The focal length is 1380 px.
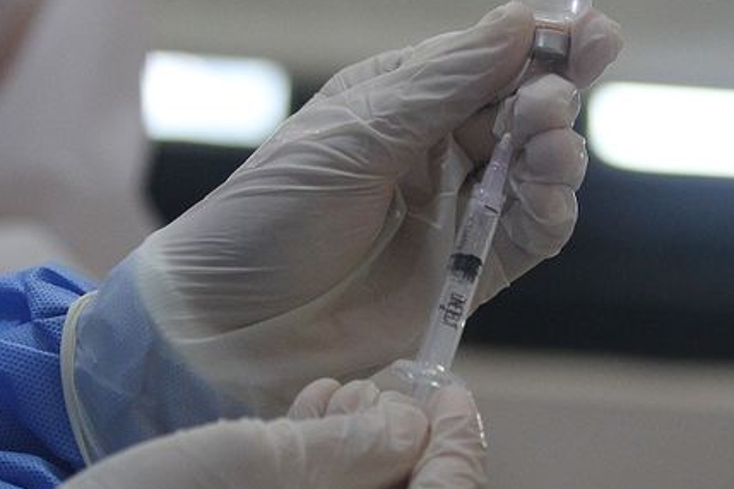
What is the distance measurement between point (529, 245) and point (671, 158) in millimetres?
1332

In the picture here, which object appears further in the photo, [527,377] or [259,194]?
[527,377]

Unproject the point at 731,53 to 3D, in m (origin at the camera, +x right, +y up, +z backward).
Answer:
(0.60, 0.32, -2.26)

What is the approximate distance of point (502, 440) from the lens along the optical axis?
2.14 metres

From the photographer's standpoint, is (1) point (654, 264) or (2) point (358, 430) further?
(1) point (654, 264)

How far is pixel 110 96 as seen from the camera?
2.04 m

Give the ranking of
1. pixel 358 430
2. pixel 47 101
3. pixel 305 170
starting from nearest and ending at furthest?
pixel 358 430 → pixel 305 170 → pixel 47 101

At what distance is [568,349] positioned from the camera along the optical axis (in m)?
2.34

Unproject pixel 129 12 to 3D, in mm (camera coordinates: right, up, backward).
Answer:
(-348, 340, -2063)

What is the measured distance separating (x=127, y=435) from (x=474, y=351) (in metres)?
1.42

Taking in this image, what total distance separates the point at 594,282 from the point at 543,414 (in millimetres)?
265

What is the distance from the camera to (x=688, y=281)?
228cm

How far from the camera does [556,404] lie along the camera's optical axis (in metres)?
2.19

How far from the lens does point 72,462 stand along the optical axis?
98 centimetres

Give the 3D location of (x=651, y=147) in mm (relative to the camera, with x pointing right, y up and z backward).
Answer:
(463, 158, -2237)

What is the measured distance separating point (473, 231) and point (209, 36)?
1.57 metres

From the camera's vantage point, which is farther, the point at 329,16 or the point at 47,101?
the point at 329,16

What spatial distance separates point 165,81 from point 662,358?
1.00m

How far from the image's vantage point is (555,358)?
234cm

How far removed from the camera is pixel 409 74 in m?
0.94

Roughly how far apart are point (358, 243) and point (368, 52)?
4.64ft

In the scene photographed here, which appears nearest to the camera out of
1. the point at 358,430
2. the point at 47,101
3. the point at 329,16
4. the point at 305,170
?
the point at 358,430

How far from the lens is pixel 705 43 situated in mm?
2262
